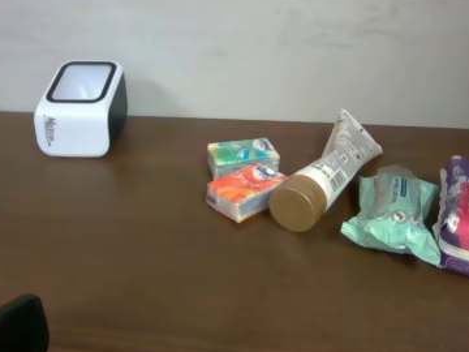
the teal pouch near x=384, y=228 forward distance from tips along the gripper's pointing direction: 226 millimetres
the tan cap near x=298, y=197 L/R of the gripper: right
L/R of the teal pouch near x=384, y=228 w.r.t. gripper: right
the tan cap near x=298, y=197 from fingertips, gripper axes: right 38 millimetres, down 117 millimetres, forward 268 millimetres
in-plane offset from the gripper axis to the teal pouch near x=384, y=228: right 106 millimetres, down 123 millimetres
